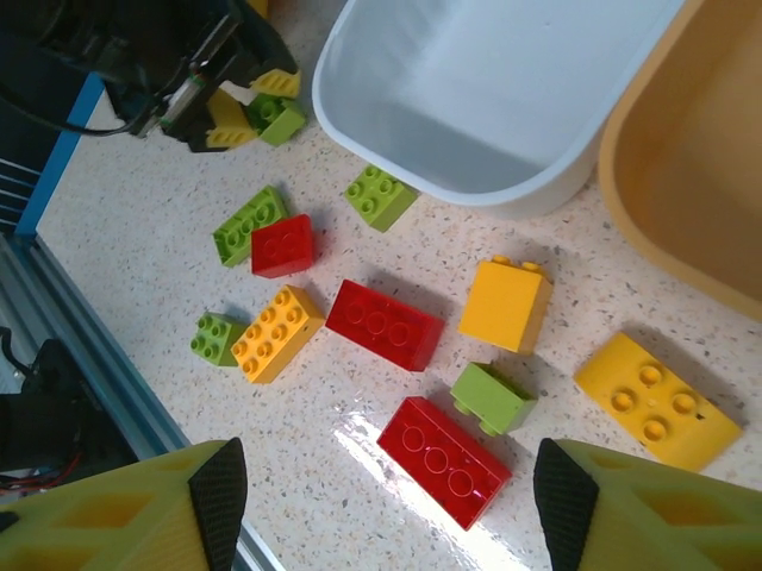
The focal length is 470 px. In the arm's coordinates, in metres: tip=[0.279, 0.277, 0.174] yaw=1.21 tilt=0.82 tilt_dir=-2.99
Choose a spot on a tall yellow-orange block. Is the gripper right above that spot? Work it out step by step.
Tall yellow-orange block: at (506, 306)
Going straight down, the gripper lands at: (542, 424)
Error right in the image ≈ -0.006 m
Error up in the image ≈ 0.056 m
Image right, in the arm's axes = (cos(yaw), sin(yaw)) = (cos(1.21), sin(1.21)) = (0.353, 0.936)
Image up, in the arm's axes = (-sin(yaw), cos(yaw)) = (-0.936, 0.353)
Move = error right * image right + error up * image up = -0.006 * (0.353, 0.936) + 0.056 * (-0.936, 0.353) = (-0.055, 0.014) m
Goal = tip + move = (0.279, 0.277) + (-0.055, 0.014) = (0.224, 0.291) m
Length of the move = sqrt((-0.055)^2 + 0.014^2) = 0.057 m
Lined up (within 0.02 m)? 0.057 >= 0.02, so no
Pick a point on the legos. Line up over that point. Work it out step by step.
Legos: at (386, 325)
Going straight down, the gripper lands at: (542, 424)
Error right in the image ≈ -0.077 m
Error up in the image ≈ 0.054 m
Image right, in the arm's axes = (cos(yaw), sin(yaw)) = (cos(1.21), sin(1.21)) = (0.353, 0.936)
Image up, in the arm's axes = (-sin(yaw), cos(yaw)) = (-0.936, 0.353)
Move = error right * image right + error up * image up = -0.077 * (0.353, 0.936) + 0.054 * (-0.936, 0.353) = (-0.078, -0.053) m
Goal = tip + move = (0.279, 0.277) + (-0.078, -0.053) = (0.201, 0.224) m
Length of the move = sqrt((-0.078)^2 + (-0.053)^2) = 0.094 m
Lined up before the move (within 0.02 m)? 0.094 >= 0.02, so no
